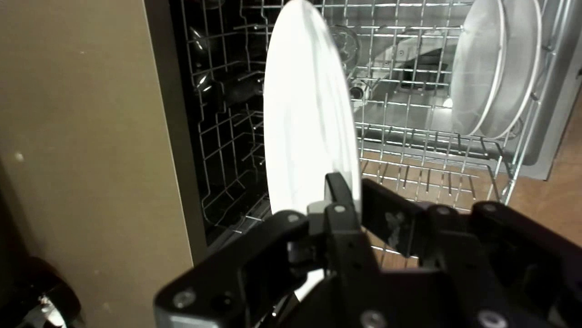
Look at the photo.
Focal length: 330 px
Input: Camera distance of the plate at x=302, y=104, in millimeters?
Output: 212
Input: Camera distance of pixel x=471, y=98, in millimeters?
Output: 467
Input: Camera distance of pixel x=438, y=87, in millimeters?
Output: 594
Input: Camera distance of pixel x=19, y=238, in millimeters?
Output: 807
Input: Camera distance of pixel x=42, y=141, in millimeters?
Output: 591
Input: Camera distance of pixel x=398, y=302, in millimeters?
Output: 84
